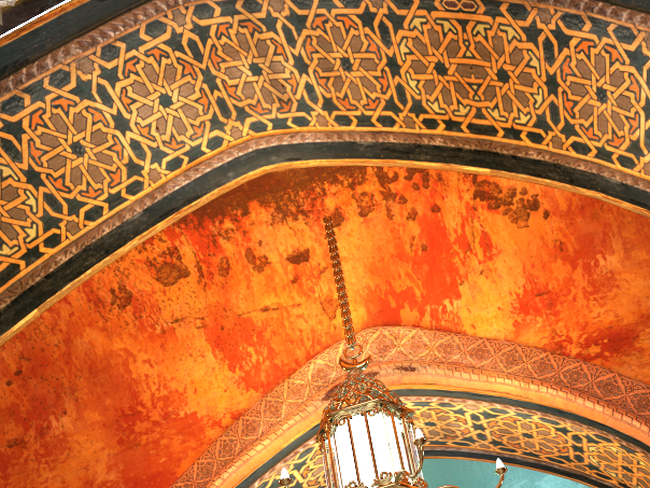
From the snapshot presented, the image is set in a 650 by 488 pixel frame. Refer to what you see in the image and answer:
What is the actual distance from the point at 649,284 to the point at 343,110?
9.06 feet

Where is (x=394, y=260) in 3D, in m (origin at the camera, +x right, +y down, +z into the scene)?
(0.45, 0.10, 5.89)

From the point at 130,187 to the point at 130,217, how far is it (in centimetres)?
15

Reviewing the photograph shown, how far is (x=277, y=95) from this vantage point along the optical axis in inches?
155

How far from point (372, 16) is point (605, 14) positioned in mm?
900

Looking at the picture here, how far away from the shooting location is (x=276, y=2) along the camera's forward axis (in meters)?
3.55

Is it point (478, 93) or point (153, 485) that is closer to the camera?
point (478, 93)

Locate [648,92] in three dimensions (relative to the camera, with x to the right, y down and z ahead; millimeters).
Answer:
(1104, -526, 3072)

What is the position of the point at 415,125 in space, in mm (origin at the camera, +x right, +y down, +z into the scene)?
(378, -494, 3862)

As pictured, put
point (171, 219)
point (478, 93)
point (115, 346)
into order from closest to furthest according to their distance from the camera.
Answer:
point (478, 93) → point (171, 219) → point (115, 346)

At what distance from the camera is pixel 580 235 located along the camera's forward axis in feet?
18.9

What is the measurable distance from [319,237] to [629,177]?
2.69 metres

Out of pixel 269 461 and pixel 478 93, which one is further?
pixel 269 461

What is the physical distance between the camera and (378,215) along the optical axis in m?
5.81

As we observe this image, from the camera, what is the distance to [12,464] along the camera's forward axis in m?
6.16

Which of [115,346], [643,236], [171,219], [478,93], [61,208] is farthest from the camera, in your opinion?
[115,346]

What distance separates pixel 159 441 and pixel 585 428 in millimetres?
2708

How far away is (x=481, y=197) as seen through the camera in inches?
227

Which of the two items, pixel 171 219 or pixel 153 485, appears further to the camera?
pixel 153 485

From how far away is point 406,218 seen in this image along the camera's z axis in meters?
5.82

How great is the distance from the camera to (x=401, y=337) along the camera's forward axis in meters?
5.80

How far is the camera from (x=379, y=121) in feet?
12.8

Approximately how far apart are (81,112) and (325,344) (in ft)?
8.73
